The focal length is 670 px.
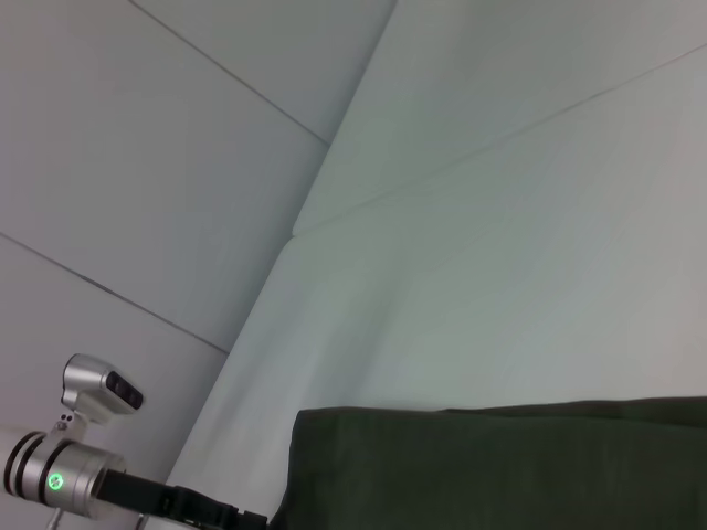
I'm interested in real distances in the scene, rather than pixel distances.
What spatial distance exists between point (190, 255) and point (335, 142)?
1.017 ft

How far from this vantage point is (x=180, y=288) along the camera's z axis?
1033mm

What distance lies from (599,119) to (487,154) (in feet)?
0.459

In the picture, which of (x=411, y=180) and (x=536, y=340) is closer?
(x=536, y=340)

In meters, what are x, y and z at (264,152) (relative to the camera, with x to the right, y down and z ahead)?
(-0.161, -0.193, 1.126)

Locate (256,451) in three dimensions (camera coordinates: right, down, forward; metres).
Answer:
(-0.114, 0.203, 0.741)

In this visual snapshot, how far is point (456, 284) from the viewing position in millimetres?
575

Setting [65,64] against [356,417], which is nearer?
[356,417]

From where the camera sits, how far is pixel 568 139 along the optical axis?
1.805ft

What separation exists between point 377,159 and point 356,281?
22.8cm

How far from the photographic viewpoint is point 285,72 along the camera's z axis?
1157mm

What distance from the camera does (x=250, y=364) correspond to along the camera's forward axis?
0.913 metres

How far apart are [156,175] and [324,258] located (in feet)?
1.079

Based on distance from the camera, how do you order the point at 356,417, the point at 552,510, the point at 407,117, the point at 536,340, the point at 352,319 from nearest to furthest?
the point at 552,510
the point at 536,340
the point at 356,417
the point at 352,319
the point at 407,117

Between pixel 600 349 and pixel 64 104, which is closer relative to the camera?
pixel 600 349

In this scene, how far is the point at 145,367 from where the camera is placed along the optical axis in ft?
3.264

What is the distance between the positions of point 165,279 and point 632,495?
825 millimetres

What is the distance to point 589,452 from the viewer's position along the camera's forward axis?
356 mm

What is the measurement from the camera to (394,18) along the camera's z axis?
4.064 ft

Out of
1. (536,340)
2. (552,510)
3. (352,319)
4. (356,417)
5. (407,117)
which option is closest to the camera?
(552,510)

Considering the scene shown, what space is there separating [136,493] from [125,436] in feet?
1.610

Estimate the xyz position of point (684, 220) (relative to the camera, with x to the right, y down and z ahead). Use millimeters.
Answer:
(192, -28, 401)

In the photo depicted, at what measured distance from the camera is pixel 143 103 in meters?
1.029
